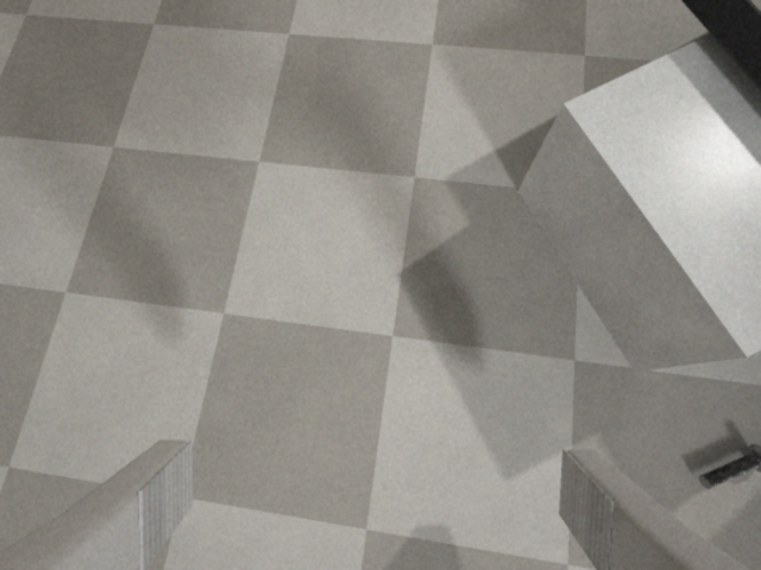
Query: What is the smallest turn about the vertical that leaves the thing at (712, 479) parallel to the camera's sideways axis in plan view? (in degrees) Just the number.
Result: 22
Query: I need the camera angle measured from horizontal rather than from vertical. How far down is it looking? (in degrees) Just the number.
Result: 75
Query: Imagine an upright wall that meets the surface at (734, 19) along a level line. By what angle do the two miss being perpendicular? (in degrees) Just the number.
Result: 52
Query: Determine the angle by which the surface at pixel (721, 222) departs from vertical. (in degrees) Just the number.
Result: 90
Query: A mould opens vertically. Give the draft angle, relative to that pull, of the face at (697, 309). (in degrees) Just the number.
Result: 0
